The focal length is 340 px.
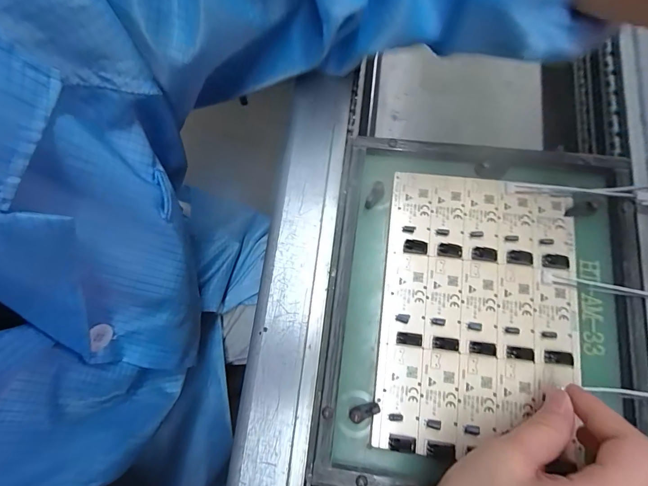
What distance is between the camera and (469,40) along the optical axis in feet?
0.651

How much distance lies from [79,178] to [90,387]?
0.502ft

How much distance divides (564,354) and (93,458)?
0.314 m

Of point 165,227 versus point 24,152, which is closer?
point 24,152

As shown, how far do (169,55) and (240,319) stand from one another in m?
0.336

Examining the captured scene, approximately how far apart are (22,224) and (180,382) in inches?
8.42

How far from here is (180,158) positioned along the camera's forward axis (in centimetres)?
29.0

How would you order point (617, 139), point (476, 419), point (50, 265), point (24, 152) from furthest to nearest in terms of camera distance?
point (617, 139) → point (476, 419) → point (50, 265) → point (24, 152)

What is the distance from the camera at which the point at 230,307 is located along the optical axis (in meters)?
0.445

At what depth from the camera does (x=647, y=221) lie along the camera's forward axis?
244 mm

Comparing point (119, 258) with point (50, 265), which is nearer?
point (50, 265)

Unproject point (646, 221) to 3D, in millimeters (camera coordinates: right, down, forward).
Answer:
(230, -15, 244)

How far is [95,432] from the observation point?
0.778 feet

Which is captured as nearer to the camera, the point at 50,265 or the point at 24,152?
the point at 24,152

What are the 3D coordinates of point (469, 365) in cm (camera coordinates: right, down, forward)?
(9.8, 8.3, 22.6)

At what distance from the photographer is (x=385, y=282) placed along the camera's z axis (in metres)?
0.246

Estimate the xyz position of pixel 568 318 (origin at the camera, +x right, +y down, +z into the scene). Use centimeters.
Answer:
(16.6, 5.2, 23.0)

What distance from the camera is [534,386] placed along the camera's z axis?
22.0 cm

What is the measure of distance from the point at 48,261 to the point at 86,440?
0.465ft

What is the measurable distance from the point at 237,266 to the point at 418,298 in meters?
0.295

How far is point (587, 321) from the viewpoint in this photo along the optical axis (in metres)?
0.230

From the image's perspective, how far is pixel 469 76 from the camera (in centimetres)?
42.5

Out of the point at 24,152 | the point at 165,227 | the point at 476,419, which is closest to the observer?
the point at 24,152
